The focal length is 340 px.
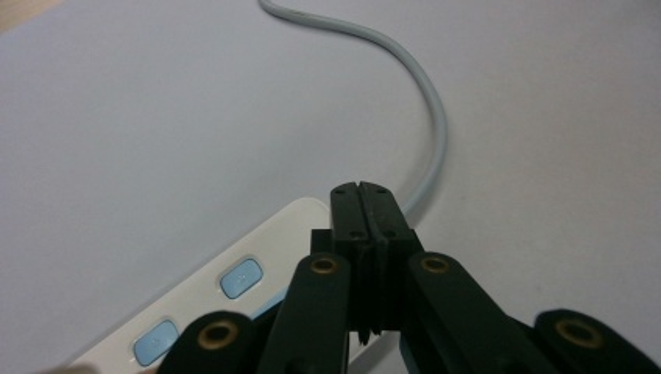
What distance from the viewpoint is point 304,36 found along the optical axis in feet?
0.845

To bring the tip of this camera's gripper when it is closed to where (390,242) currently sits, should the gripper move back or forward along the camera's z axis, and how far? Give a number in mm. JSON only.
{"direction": "back", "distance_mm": 34}

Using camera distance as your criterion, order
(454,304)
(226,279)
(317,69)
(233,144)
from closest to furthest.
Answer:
(454,304)
(226,279)
(233,144)
(317,69)

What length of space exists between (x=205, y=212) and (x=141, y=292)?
0.053 metres

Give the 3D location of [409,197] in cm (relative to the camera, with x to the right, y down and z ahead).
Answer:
(4.4, 0.6, 19.2)

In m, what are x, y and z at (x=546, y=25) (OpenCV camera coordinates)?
(0.158, -0.119, 0.246)

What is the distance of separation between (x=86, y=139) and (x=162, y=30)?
0.359 feet

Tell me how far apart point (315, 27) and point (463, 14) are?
0.373 ft

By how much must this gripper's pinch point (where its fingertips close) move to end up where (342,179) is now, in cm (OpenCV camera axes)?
(-0.3, -1.2, 8.8)

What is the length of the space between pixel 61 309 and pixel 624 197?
12.25 inches

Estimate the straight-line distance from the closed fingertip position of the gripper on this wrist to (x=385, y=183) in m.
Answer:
0.089

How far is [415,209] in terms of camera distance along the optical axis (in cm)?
18.9

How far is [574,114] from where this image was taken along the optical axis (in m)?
0.210

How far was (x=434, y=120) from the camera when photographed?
21.3 cm

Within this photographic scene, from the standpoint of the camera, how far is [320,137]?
0.216 metres

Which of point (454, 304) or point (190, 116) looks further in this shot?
point (190, 116)

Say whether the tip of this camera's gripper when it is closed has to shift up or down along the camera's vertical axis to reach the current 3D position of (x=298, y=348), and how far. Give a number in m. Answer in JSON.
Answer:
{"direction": "down", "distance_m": 0.017}

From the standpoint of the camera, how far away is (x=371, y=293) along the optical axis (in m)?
0.081

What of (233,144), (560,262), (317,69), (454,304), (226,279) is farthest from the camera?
(317,69)

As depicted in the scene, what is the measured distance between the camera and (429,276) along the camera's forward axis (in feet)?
0.226

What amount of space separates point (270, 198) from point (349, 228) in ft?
0.394

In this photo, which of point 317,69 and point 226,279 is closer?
point 226,279

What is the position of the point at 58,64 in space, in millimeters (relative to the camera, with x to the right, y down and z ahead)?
(-215, -97, 265)

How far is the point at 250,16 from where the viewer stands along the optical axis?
27.3 cm

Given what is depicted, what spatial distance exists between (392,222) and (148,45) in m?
0.269

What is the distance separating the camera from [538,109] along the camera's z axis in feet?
0.699

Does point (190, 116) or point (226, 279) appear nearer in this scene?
point (226, 279)
